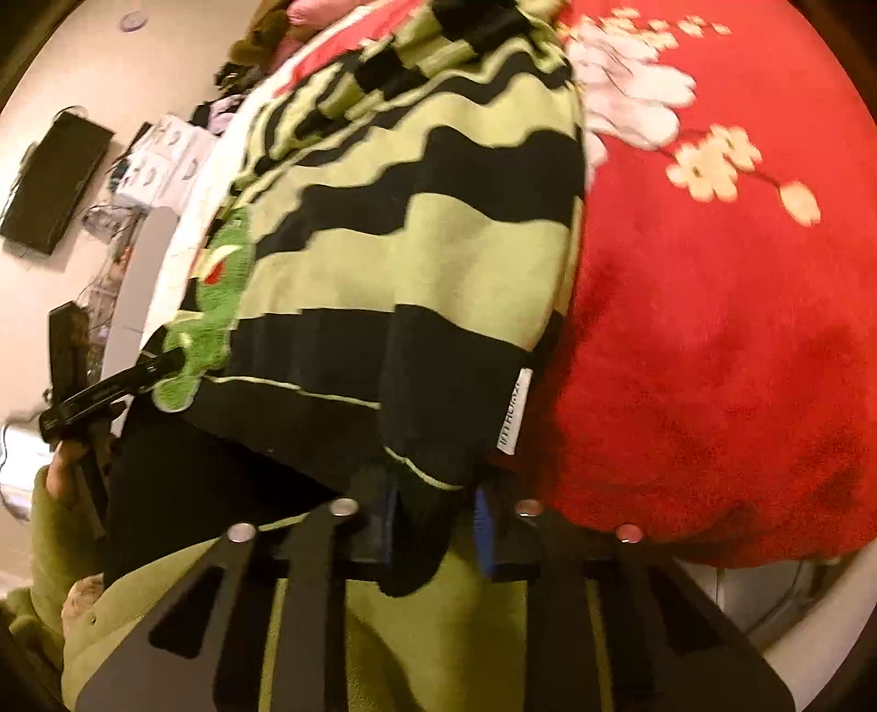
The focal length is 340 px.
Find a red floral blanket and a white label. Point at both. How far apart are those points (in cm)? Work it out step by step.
Red floral blanket: at (712, 340), depth ≈ 7.4 cm
White label: at (512, 415), depth ≈ 9.7 cm
Offset in the image plane ≈ 6.3 cm
Depth offset = 9.7 − 7.4 = 2.3 cm
Distance = √(offset in the image plane² + depth offset²) = √(6.3² + 2.3²) = 6.7 cm
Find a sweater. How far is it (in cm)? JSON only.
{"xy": [438, 246], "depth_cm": 10.8}
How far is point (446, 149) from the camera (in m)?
0.114
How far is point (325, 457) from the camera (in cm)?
15.1
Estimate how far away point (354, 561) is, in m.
0.064
